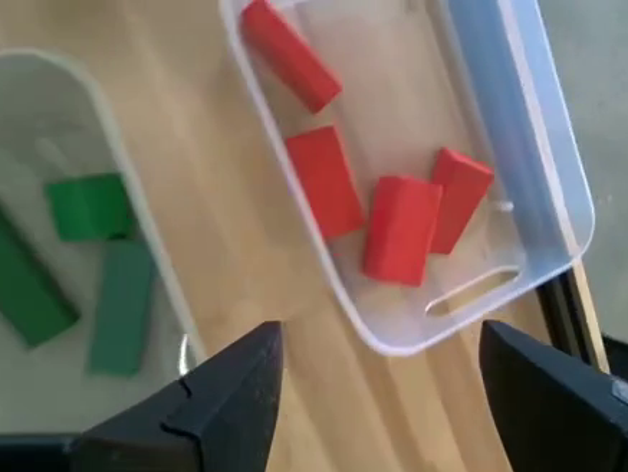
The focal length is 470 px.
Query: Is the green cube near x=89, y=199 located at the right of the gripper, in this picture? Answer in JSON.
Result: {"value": false}
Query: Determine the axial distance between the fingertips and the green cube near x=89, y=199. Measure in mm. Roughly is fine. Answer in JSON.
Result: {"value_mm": 125}
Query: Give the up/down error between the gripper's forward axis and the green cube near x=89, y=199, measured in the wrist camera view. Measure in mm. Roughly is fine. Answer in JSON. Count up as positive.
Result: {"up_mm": 4}
